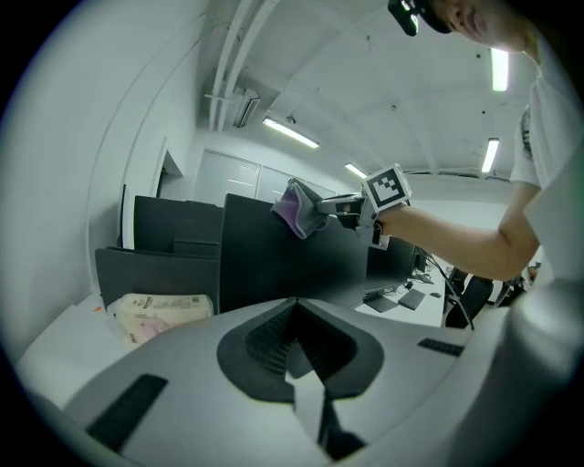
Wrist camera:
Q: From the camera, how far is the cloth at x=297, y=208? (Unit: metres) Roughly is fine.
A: 0.3 metres.
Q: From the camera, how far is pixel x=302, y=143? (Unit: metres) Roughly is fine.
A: 3.3 metres.
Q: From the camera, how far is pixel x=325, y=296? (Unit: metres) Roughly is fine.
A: 0.4 metres.
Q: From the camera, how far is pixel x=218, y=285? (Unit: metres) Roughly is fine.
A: 0.2 metres.
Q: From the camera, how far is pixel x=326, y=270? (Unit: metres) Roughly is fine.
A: 0.4 metres.
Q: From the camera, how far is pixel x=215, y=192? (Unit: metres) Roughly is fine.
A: 2.4 metres.
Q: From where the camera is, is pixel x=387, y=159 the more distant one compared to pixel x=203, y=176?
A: Yes.
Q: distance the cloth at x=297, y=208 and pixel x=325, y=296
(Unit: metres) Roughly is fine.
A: 0.3 metres.
